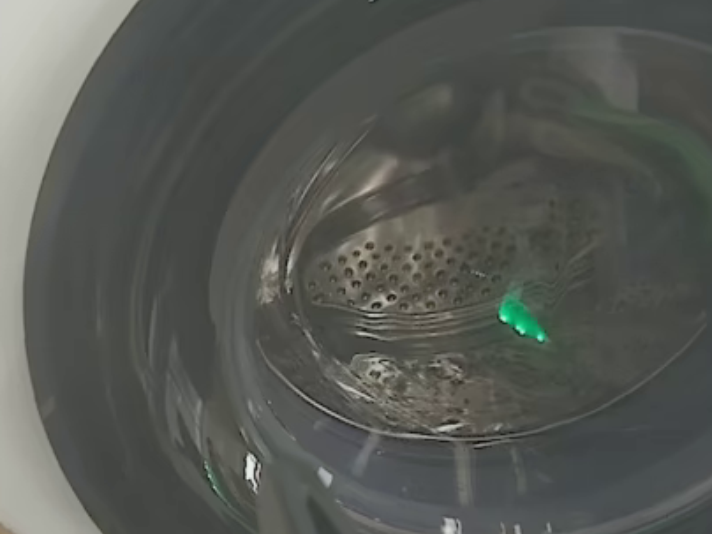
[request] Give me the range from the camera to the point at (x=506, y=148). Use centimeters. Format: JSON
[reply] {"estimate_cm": 46.2}
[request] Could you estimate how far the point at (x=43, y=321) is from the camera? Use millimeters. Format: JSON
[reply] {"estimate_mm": 409}
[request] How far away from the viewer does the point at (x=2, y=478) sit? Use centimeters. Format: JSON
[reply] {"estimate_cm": 49.9}
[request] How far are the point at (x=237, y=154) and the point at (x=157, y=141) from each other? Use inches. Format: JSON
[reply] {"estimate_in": 1.5}
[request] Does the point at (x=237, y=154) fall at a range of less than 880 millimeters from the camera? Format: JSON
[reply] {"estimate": true}
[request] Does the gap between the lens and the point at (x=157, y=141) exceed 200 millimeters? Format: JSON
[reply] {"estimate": true}
